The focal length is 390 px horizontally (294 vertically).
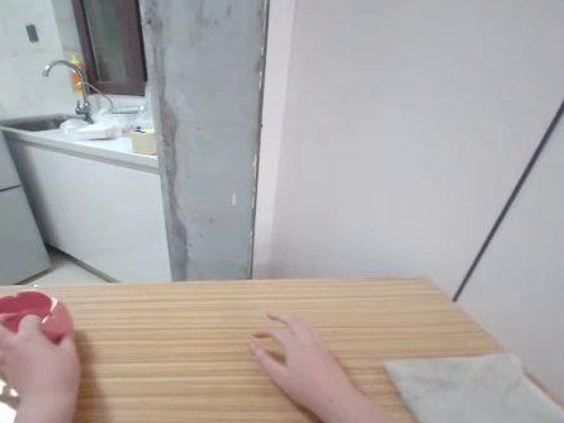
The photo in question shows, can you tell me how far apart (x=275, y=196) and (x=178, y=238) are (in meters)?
0.307

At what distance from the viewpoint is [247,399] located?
40.0 cm

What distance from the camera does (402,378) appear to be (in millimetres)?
431

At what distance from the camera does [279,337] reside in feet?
1.393

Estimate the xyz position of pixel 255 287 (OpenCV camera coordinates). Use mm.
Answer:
(-42, 154, 594)

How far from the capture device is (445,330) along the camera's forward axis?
1.826ft

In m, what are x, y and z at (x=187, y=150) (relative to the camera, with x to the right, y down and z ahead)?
(-0.191, -0.159, 0.788)

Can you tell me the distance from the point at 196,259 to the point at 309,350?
59.9cm

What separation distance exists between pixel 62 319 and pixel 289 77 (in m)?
0.579

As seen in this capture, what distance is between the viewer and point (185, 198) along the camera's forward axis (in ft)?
2.794

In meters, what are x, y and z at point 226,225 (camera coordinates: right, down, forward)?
(-0.120, 0.041, 0.834)

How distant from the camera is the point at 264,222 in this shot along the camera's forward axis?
83.0cm

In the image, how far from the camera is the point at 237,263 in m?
0.866

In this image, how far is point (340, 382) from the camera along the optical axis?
366 millimetres

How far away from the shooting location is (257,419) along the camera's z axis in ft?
1.230
